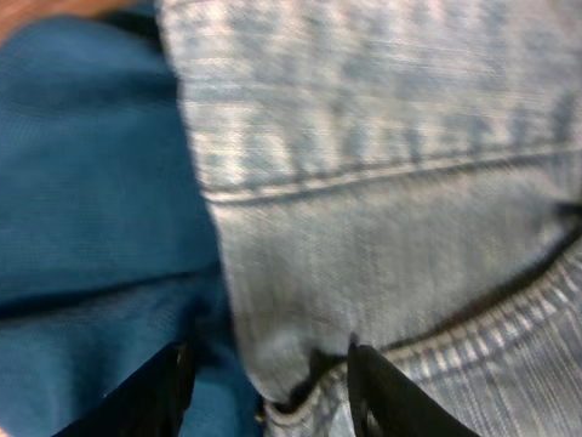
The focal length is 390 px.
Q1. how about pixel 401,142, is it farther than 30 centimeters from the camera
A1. no

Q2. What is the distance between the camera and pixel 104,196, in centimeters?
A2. 11.2 centimeters

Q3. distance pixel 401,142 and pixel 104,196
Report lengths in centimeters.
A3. 8.6 centimeters

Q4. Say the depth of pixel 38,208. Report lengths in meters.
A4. 0.111 meters

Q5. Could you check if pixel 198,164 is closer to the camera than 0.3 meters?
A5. yes

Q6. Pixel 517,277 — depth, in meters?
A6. 0.118 meters

